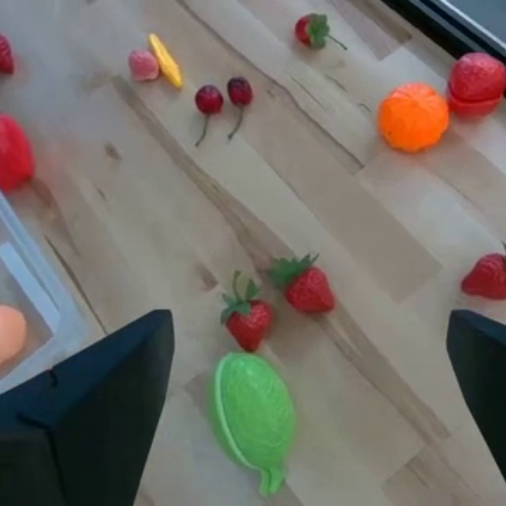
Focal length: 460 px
**In a left-right flipped copy of this picture, which side would the orange near [412, 120] be on relative to the red fruit near [494, 281], left or right?**
right

**In a list sorted by increasing x-coordinate, would an object exactly at the image centre come after or before the orange near [412, 120]?**
before

**Which side of the red fruit near [494, 281] needs a block so the lime-green oval fruit near [252, 408] can't slide sideways into it, left or right, from the camera's view?**
left

